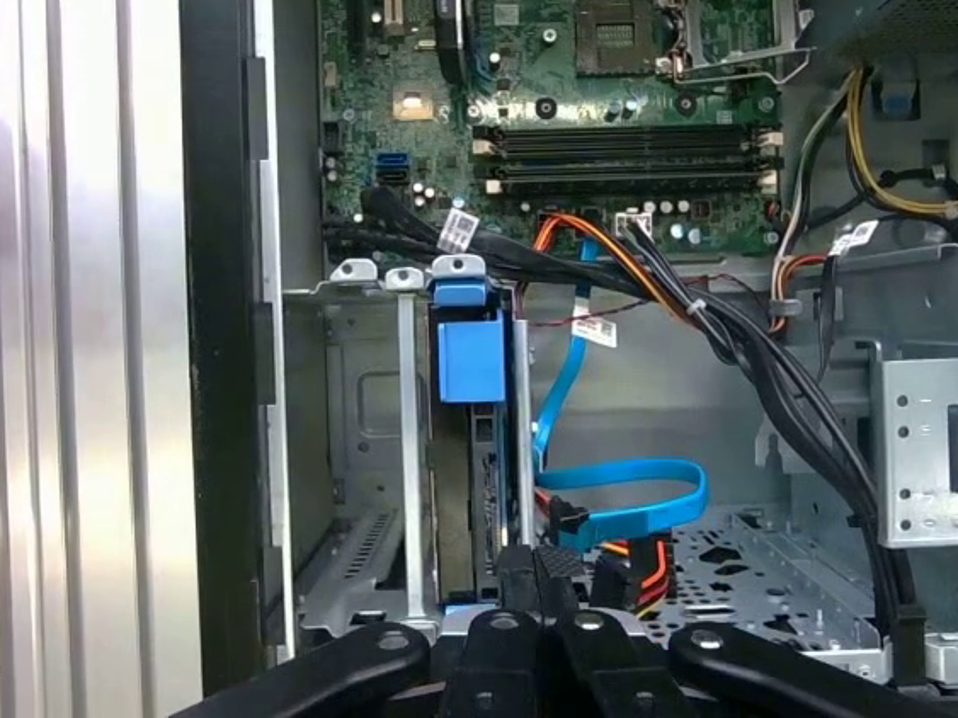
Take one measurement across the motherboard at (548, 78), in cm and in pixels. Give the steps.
Actual span ≈ 24.1 cm
Endpoints: (322, 78), (785, 78)
Apparent span = 785 − 322 = 463 px
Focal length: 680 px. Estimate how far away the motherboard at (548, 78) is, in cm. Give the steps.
Distance = focal length × actual span / apparent span = 680 × 24.1 / 463 = 35.4 cm
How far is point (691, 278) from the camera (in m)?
0.368
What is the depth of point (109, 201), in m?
0.378
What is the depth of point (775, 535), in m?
0.358
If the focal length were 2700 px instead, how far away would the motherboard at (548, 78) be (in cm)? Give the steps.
Distance = focal length × actual span / apparent span = 2700 × 24.1 / 463 = 140.5 cm
